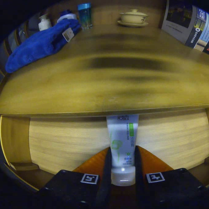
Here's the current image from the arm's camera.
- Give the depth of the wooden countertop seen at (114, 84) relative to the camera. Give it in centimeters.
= 10.3
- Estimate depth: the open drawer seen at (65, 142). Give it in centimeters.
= 20.8
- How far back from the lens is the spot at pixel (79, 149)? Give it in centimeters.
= 19.7
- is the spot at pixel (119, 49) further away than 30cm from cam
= No.
